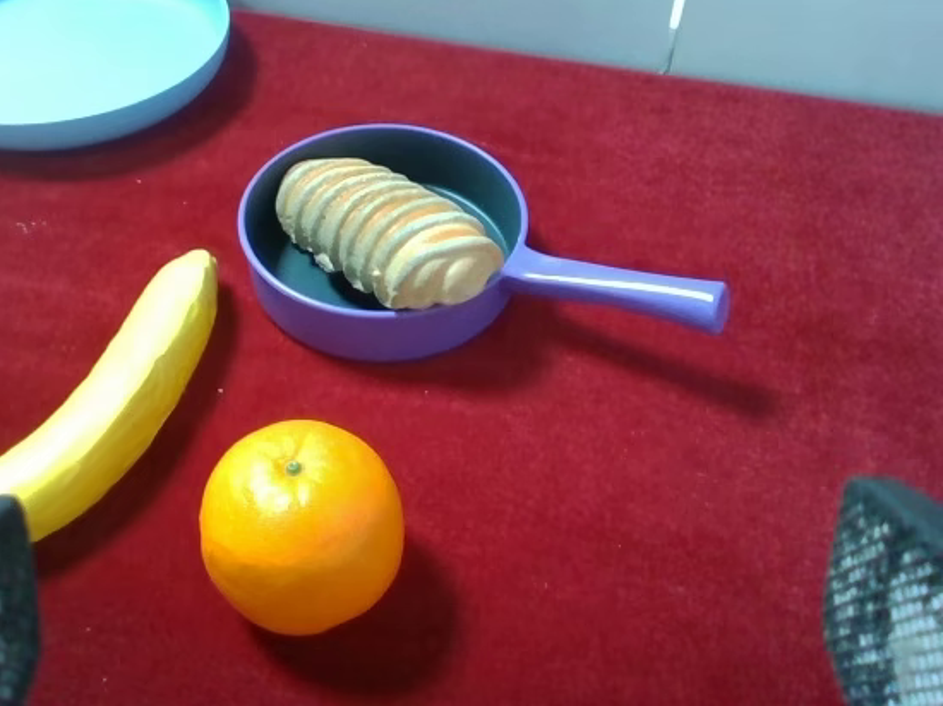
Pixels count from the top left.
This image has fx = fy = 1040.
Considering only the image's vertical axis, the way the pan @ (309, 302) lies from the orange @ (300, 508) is up.
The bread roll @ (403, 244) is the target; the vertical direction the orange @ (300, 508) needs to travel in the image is up.
